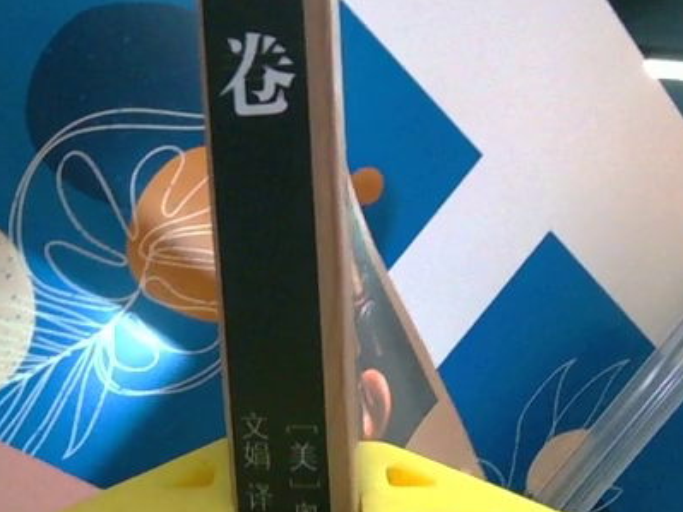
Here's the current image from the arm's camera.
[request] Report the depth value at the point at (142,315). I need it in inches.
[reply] 21.3 in.
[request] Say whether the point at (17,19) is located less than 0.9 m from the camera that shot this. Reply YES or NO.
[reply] YES.
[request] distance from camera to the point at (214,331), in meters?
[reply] 0.575 m.
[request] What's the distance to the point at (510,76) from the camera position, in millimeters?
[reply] 605 mm.
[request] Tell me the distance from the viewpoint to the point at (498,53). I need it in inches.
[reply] 23.3 in.
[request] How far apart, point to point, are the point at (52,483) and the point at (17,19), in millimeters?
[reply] 298 mm.
